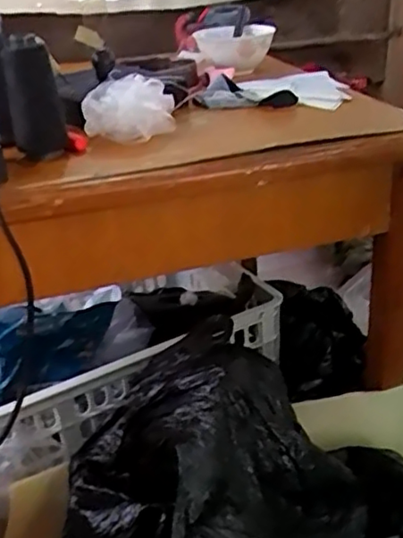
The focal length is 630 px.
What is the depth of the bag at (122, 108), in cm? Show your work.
Edges: (81, 106), (174, 106)
True size: about 9.9 cm
Size in pixels = 174 - 81 = 93 px
Depth = focal length * true size / size in pixels = 630 * 9.9 / 93 = 67.1 cm
